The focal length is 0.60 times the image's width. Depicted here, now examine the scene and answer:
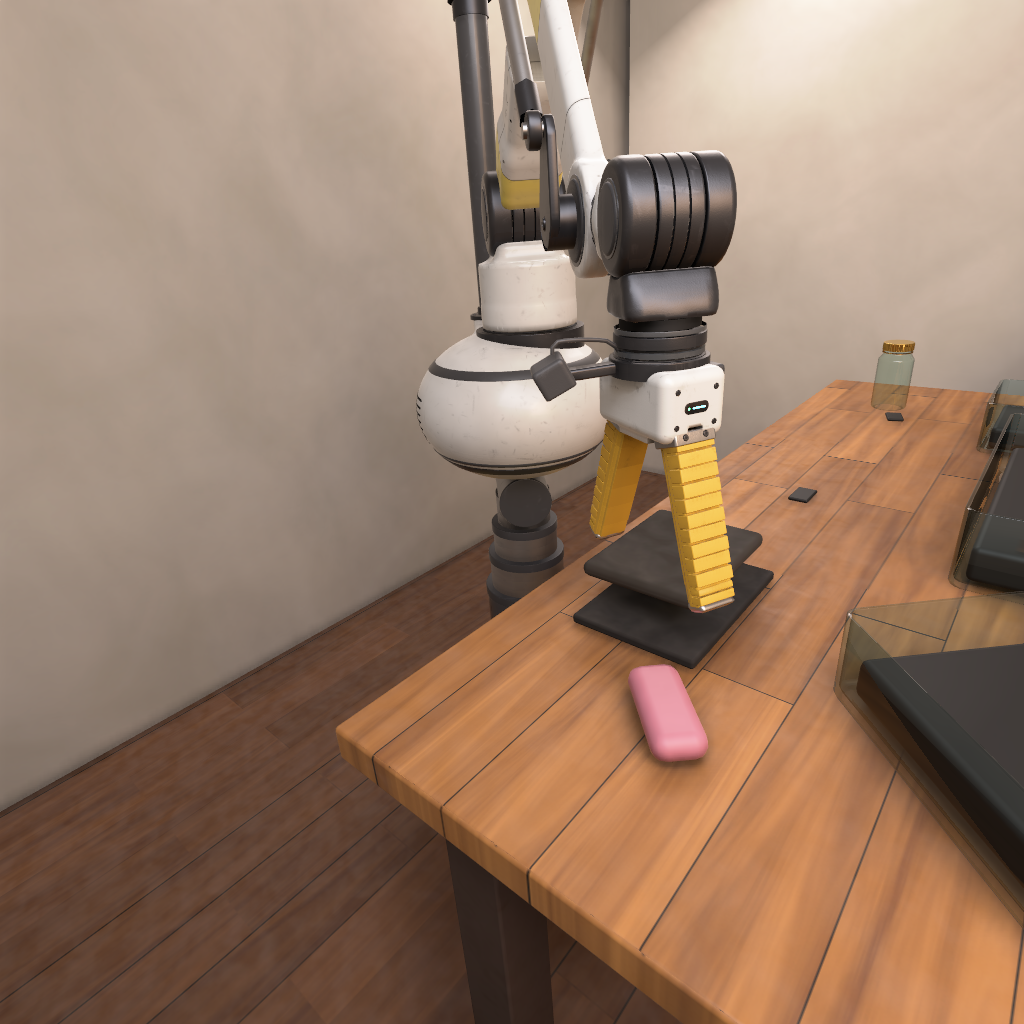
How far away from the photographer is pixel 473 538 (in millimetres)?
2536

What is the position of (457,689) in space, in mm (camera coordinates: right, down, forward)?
(-55, 179, 638)

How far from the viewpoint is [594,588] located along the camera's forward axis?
79.4 centimetres

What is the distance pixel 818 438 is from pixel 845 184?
148.4 cm

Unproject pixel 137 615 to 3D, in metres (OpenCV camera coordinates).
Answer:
(-0.954, 0.264, 1.611)

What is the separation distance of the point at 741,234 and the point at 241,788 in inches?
99.13

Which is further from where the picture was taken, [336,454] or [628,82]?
[628,82]

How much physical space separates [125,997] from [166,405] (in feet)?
3.950

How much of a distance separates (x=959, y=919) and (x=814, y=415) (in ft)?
3.758

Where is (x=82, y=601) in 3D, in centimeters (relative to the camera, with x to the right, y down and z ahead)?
(-102.3, 21.3, 150.7)

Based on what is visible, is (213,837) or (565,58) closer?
(565,58)

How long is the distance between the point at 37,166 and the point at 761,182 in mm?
2245

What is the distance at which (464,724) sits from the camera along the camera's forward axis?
0.592 m

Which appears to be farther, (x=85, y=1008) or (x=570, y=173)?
(x=85, y=1008)

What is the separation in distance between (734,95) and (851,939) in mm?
2700

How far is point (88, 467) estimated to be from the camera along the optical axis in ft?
4.770

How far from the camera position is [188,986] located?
1.097 metres

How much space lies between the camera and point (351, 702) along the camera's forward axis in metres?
1.737

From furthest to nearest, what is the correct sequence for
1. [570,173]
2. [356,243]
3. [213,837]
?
[356,243], [213,837], [570,173]

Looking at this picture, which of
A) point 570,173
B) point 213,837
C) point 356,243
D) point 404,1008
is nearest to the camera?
point 570,173

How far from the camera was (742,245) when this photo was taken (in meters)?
2.486

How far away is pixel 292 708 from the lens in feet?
5.681

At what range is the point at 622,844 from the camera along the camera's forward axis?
468mm
